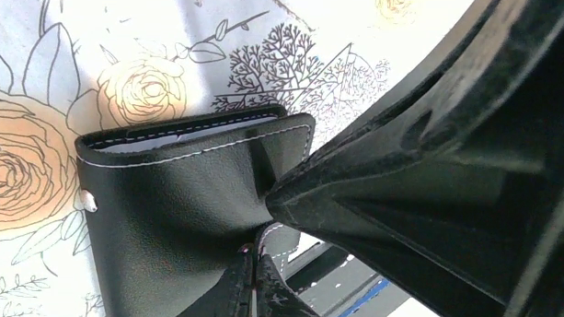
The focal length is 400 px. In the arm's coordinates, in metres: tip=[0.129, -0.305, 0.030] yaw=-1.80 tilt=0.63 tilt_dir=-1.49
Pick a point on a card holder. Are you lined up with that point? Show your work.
Card holder: pixel (170, 207)
Spot straight below the gripper: (224, 230)
Offset right in the picture: about -0.027 m
Offset up in the picture: about 0.036 m
Picture right, in the arm's axes = (cos(yaw), sin(yaw)) = (cos(-1.80), sin(-1.80)) = (-0.227, -0.974)
Picture up, in the arm's axes = (-sin(yaw), cos(yaw)) = (0.974, -0.227)
Move = offset right * picture right + offset up * picture up = -0.027 * (-0.227, -0.974) + 0.036 * (0.974, -0.227) = (0.041, 0.018) m
Target = tip + move = (0.129, -0.305) + (0.041, 0.018) = (0.170, -0.287) m
Distance to move = sqrt(0.041^2 + 0.018^2) = 0.045 m
Lined up (within 0.02 m)? 0.045 >= 0.02, so no
